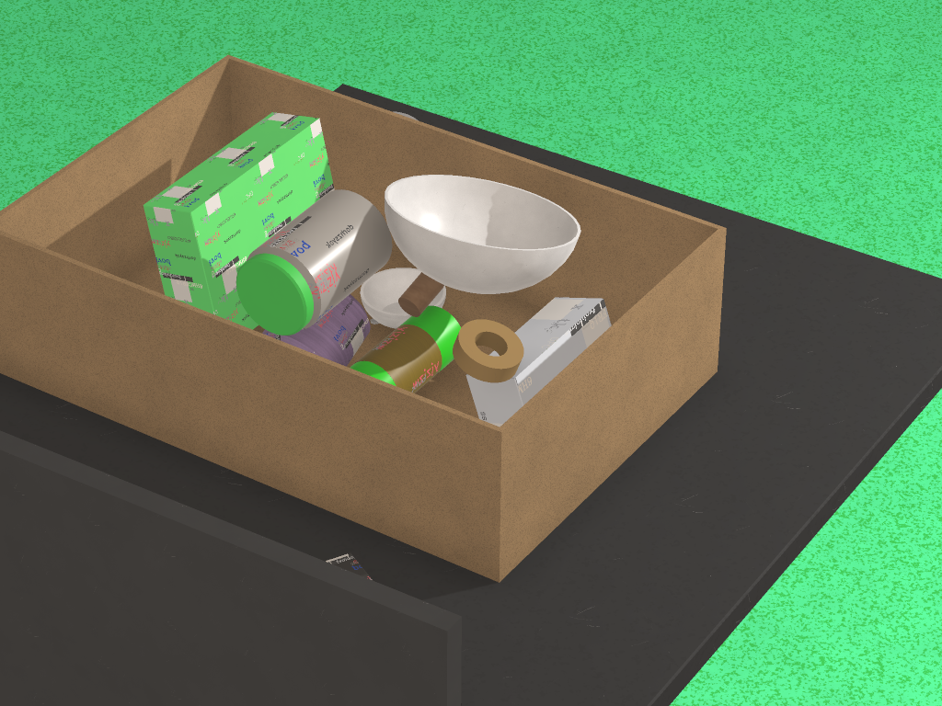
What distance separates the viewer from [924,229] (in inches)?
183.96

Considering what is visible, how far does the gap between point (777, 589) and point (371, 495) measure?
3.757 feet

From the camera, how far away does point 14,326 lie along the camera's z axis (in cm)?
313.6

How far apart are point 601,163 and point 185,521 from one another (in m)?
2.440

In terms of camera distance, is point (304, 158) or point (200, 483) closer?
point (200, 483)

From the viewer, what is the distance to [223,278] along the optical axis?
3171 mm

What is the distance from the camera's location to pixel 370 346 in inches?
126.88

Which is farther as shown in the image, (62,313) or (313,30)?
(313,30)

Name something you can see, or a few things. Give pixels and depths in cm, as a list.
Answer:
- box [235, 210]: 317.3 cm
- jar [314, 262]: 301.1 cm

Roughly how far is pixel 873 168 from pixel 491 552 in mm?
2041

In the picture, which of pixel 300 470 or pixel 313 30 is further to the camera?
pixel 313 30

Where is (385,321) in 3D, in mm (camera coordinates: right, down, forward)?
(-85, -32, 3215)

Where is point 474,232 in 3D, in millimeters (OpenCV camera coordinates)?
(3, -120, 3182)

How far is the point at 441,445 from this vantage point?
287.6 cm

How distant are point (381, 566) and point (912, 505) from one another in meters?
1.361

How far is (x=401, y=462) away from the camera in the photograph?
2917mm

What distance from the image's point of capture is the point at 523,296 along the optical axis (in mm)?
3288

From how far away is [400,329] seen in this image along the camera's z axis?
3.146 m
